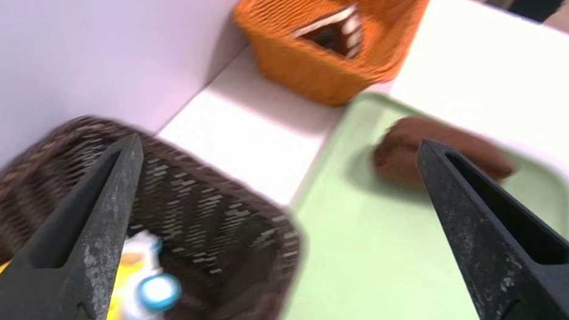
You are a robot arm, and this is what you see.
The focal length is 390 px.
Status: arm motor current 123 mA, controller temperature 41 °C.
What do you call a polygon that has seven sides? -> A heptagon
Order the light green plastic tray at pixel 376,280 and the dark brown wicker basket at pixel 217,207 by distance to the camera: which is closest? -> The dark brown wicker basket is closer to the camera.
Kindly provide the distance between the dark brown wicker basket at pixel 217,207 and the light green plastic tray at pixel 376,280. -> Around 6.8 inches.
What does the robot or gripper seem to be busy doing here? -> Picking up or sorting items
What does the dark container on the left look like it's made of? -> It looks like it's made of woven wicker or a similar woven material.
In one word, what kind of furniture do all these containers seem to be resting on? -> Table
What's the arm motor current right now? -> The arm motor current is 123 mA.
